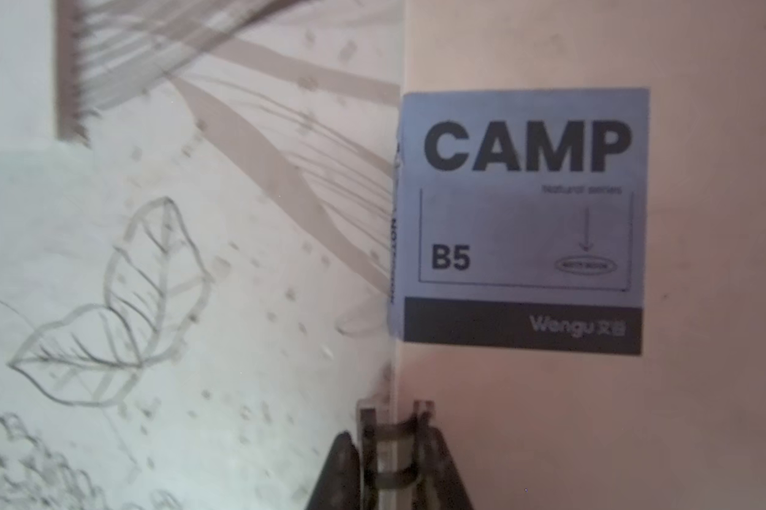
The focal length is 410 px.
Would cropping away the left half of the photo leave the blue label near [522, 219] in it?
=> yes
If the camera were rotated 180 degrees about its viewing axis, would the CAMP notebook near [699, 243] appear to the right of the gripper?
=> no
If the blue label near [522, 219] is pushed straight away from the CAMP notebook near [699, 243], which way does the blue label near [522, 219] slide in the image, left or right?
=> left
